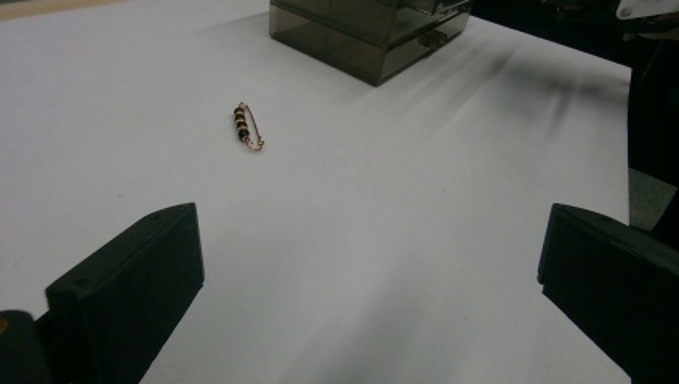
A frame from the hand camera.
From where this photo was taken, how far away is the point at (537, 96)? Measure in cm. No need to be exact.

The depth is 36 cm.

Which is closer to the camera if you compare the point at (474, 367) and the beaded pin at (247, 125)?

Looks like the point at (474, 367).

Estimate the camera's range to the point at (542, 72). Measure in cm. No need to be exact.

Close to 41 cm.

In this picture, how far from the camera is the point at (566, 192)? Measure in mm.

Approximately 254 mm.

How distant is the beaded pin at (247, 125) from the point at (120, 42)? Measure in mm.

I'd say 166 mm.

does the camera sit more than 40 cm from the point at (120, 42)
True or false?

false

